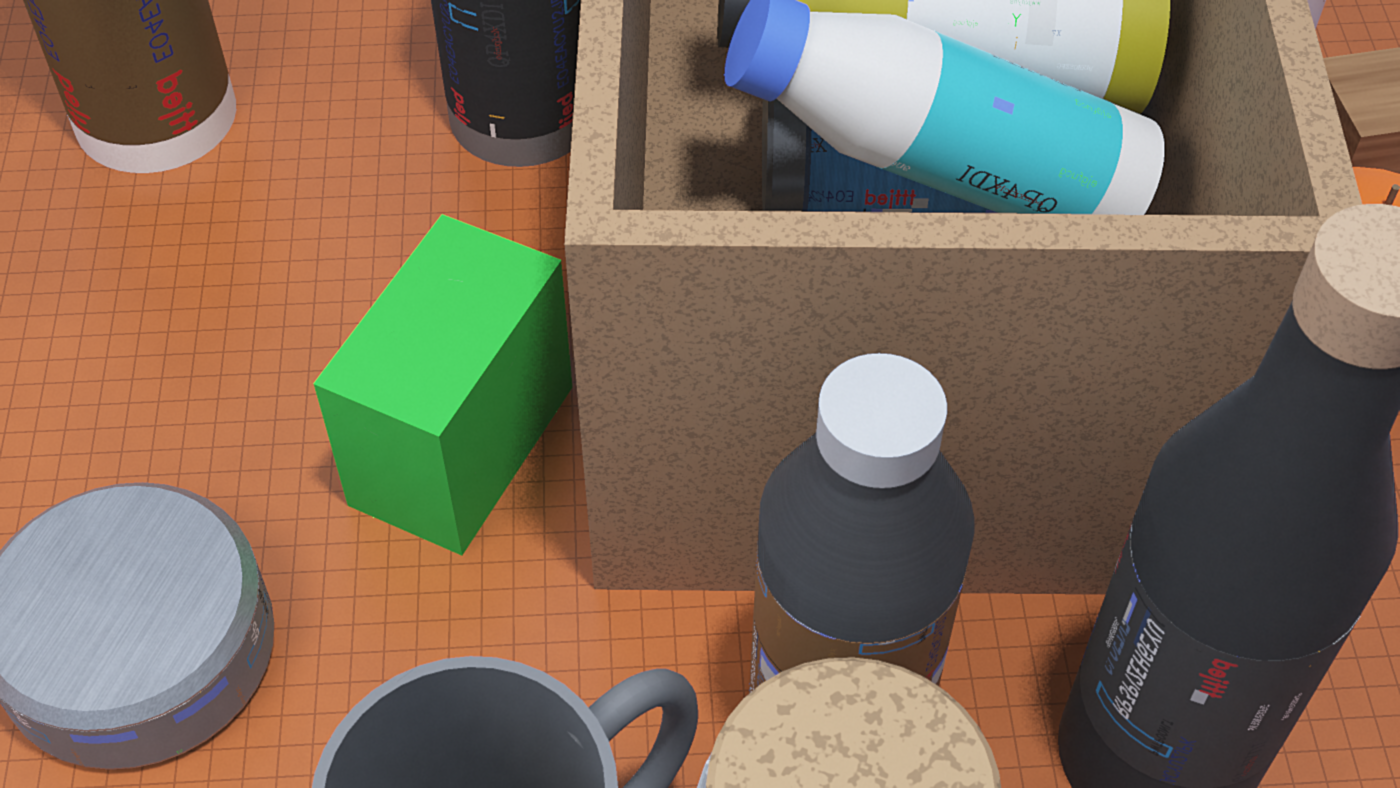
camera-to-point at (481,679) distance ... 46 centimeters.
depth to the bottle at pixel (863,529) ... 45 centimeters.
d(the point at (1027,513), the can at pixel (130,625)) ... 27 centimeters.
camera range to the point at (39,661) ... 54 centimeters.
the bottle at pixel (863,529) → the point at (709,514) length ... 12 centimeters.
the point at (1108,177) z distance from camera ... 55 centimeters.
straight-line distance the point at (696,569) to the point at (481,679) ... 13 centimeters.
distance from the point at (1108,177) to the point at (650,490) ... 17 centimeters.
